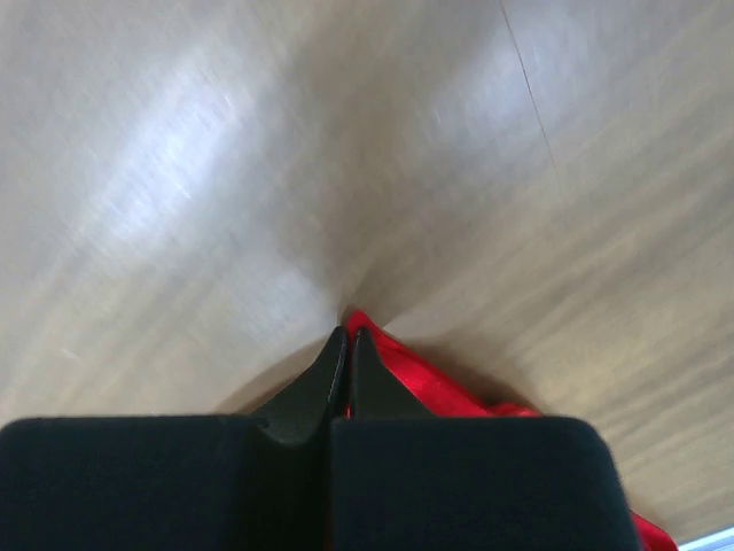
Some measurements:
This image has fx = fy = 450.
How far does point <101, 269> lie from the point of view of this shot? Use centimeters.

14 centimeters

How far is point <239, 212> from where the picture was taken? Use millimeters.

126 millimeters

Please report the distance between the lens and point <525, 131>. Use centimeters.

11 centimeters

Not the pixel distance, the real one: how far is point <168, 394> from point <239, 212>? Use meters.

0.08 meters

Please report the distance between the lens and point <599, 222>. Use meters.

0.13 meters

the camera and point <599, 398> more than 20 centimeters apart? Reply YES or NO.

NO

